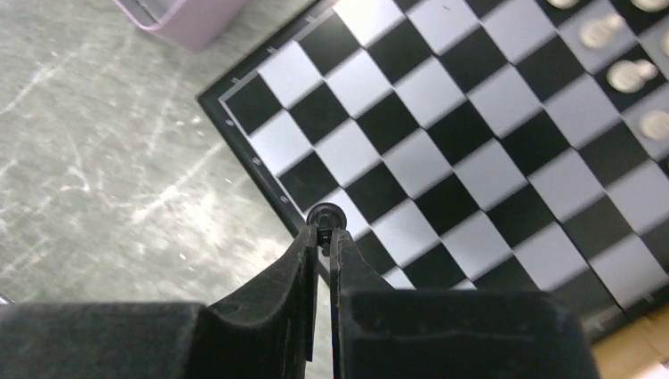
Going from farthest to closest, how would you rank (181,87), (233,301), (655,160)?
1. (181,87)
2. (655,160)
3. (233,301)

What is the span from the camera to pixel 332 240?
15.5cm

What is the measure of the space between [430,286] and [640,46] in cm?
18.8

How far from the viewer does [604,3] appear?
218 millimetres

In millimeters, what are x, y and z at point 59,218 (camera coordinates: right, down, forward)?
(-217, 23, 306)

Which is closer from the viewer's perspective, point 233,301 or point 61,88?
point 233,301

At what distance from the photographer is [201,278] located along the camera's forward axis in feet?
0.951

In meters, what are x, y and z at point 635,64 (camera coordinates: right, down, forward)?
(0.172, -0.071, 0.214)

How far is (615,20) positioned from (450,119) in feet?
0.337

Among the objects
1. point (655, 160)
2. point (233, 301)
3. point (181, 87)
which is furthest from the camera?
point (181, 87)

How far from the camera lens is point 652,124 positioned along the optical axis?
21.6 centimetres

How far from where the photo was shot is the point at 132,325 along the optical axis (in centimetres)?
3.4

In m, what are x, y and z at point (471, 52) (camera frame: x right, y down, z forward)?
(0.084, -0.083, 0.233)

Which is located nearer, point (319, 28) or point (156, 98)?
point (319, 28)

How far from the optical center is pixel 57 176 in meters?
0.304

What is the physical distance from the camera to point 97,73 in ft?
0.958

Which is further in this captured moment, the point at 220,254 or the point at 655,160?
the point at 220,254

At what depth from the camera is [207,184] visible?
284 millimetres

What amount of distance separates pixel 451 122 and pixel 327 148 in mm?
79

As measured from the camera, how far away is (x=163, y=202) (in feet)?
0.953

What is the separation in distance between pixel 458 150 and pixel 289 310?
0.597 feet

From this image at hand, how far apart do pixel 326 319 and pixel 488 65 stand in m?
0.201

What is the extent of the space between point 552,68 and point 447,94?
0.207ft
